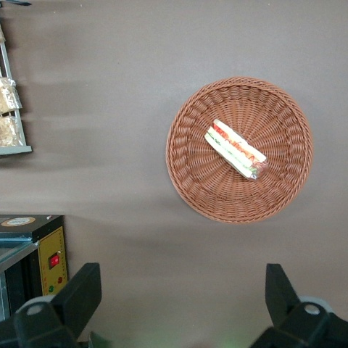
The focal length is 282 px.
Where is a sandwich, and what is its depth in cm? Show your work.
Pixel: (235, 150)
Edge pixels: (226, 160), (243, 139)
Span in the image = √((243 − 226)² + (160 − 139)²) = 27 px
Physical span ≈ 5.1 cm
Depth = focal length × physical span ÷ span in the image = 282 × 5.1 ÷ 27 = 53.3 cm
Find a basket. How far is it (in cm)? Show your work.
Pixel: (190, 182)
Edge pixels: (206, 216), (272, 84)
Span in the image = √((272 − 206)² + (216 − 84)²) = 148 px
Physical span ≈ 29.4 cm
Depth = focal length × physical span ÷ span in the image = 282 × 29.4 ÷ 148 = 56.0 cm
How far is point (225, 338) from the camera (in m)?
0.686
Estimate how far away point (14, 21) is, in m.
0.583
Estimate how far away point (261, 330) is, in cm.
68.1
